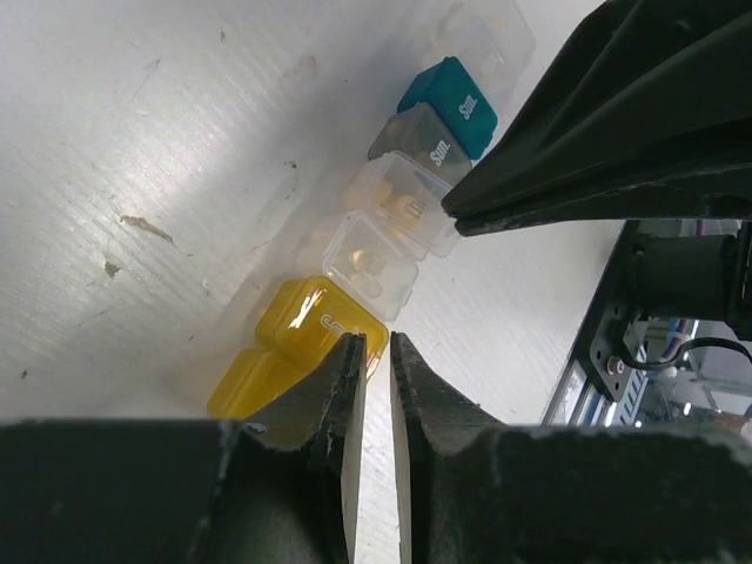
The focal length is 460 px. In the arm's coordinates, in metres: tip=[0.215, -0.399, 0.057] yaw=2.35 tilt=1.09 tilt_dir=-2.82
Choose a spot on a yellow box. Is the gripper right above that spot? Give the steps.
Yellow box: pixel (309, 314)
Going straight down, the gripper lands at: (313, 336)
Error right in the image ~ -0.017 m
Error up in the image ~ 0.008 m
Image right, in the arm's axes = (cos(yaw), sin(yaw)) = (cos(2.35), sin(2.35)) = (-0.703, 0.711)
Image up, in the arm's axes = (-sin(yaw), cos(yaw)) = (-0.711, -0.703)
Move = error right * image right + error up * image up = -0.017 * (-0.703, 0.711) + 0.008 * (-0.711, -0.703) = (0.006, -0.018) m
New position = tip + move = (0.215, -0.399) + (0.006, -0.018) = (0.221, -0.417) m
Distance to move = sqrt(0.006**2 + (-0.018)**2) = 0.019 m
Lined up (within 0.02 m)? 0.019 < 0.02, so yes
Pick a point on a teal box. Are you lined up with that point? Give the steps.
Teal box: pixel (444, 85)
Going straight down, the gripper lands at: (313, 336)
Error right in the image ~ 0.044 m
Error up in the image ~ 0.103 m
Image right, in the arm's axes = (cos(yaw), sin(yaw)) = (cos(2.35), sin(2.35)) = (-0.703, 0.711)
Image up, in the arm's axes = (-sin(yaw), cos(yaw)) = (-0.711, -0.703)
Move = error right * image right + error up * image up = 0.044 * (-0.703, 0.711) + 0.103 * (-0.711, -0.703) = (-0.104, -0.041) m
New position = tip + move = (0.215, -0.399) + (-0.104, -0.041) = (0.111, -0.440) m
Distance to move = sqrt((-0.104)**2 + (-0.041)**2) = 0.112 m
Lined up (within 0.02 m)? 0.112 >= 0.02, so no
